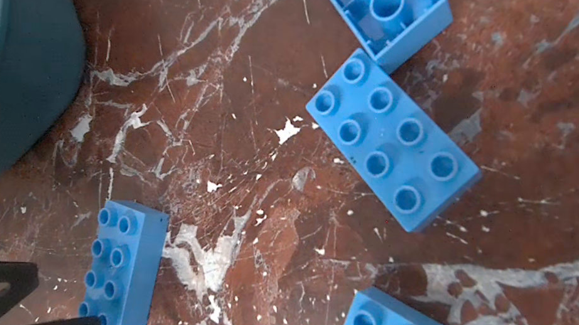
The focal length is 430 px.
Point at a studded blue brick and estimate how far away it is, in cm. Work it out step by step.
Location: (410, 162)
Edge pixels: (332, 77), (448, 206)
Size in pixels = √((448 - 332)² + (206 - 77)²) = 173 px
Real size ≈ 6.4 cm
Distance = focal length · real size / size in pixels = 430 · 6.4 / 173 = 15.9 cm
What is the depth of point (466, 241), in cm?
15.8
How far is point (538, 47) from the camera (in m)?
0.154
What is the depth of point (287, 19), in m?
0.212
